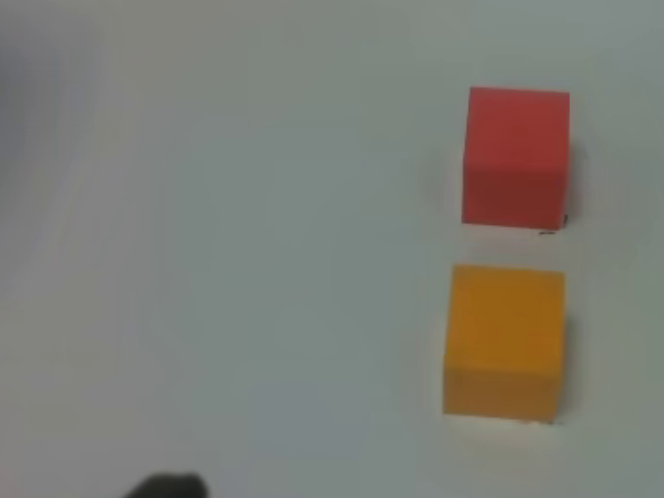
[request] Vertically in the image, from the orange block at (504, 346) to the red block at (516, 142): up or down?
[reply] up
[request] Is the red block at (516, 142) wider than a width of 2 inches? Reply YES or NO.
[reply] NO
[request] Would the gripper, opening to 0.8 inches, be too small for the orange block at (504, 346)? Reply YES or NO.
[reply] YES
